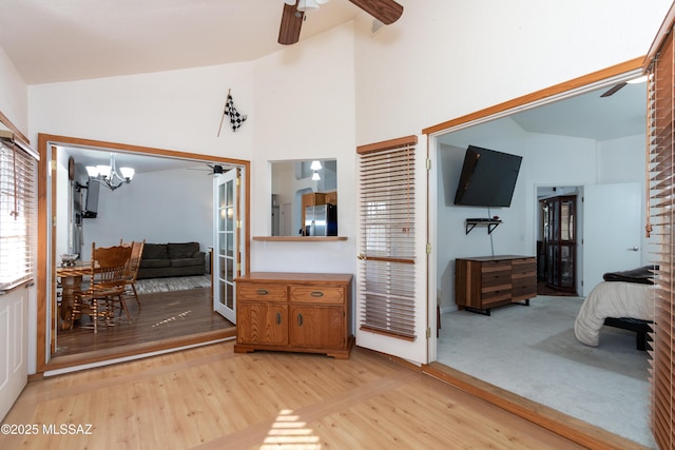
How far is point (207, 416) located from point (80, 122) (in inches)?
106

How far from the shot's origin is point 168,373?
2.71 m

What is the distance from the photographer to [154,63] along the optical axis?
2938mm

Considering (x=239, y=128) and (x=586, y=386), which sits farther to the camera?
(x=239, y=128)

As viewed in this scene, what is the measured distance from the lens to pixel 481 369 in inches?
105

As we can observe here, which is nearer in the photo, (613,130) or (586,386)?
(586,386)

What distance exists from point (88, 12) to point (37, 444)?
2677 mm

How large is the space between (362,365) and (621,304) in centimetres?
257

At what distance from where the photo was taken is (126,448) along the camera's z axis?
177 cm

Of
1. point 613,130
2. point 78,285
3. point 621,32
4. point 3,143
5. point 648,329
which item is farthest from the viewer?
point 613,130

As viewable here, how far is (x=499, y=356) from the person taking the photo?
2.94 metres

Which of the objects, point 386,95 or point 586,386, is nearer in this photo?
point 586,386

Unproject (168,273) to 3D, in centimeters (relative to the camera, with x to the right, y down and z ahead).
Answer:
(-435, 125, 800)

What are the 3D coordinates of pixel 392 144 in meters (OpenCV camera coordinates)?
(0.51, -0.73, 2.84)

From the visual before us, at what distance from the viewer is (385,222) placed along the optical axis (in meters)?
2.96

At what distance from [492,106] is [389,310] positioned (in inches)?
74.0

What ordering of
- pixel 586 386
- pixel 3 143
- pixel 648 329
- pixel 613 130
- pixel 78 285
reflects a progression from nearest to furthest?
pixel 3 143 → pixel 586 386 → pixel 648 329 → pixel 78 285 → pixel 613 130

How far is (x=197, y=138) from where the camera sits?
3.31 meters

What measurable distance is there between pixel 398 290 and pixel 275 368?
1.31m

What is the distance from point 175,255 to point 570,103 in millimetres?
9023

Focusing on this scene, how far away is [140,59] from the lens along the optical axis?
2.79m

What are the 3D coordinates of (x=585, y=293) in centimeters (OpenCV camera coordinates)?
(437, 121, 548)

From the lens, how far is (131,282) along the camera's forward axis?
4.79 meters
